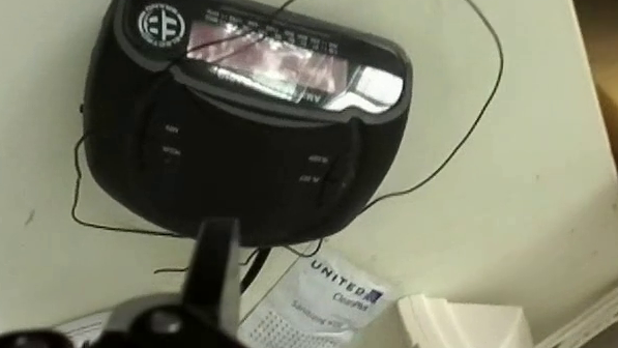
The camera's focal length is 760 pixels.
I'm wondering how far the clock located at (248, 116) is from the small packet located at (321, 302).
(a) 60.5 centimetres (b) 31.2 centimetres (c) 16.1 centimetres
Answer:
(c) 16.1 centimetres
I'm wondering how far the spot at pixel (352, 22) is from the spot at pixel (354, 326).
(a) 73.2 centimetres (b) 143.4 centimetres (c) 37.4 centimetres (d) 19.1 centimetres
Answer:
(d) 19.1 centimetres
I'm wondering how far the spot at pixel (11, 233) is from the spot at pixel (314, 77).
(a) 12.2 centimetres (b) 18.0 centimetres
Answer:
(b) 18.0 centimetres
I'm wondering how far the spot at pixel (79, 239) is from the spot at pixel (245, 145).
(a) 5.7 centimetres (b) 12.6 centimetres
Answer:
(b) 12.6 centimetres
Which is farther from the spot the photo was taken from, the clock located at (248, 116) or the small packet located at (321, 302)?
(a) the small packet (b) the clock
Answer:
(a) the small packet
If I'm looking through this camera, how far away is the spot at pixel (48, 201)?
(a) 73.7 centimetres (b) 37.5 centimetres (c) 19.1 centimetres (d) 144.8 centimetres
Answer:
(b) 37.5 centimetres
